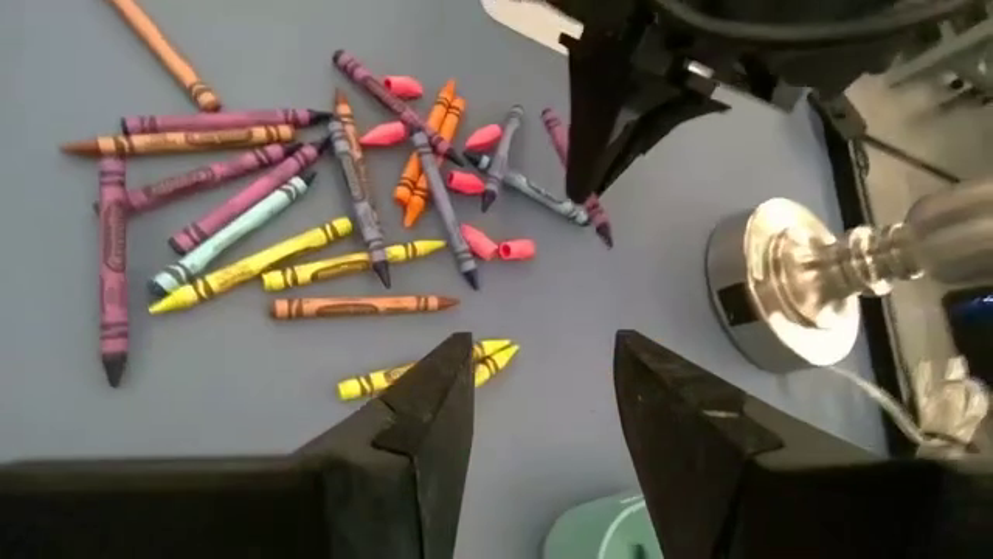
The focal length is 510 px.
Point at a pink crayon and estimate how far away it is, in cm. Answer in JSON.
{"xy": [484, 138], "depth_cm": 29.9}
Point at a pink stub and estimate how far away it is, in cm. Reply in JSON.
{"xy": [484, 247], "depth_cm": 27.7}
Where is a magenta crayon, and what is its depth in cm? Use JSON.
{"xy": [197, 232], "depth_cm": 21.7}
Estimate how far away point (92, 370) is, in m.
0.19
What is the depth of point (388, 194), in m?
0.27
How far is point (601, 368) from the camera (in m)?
0.30
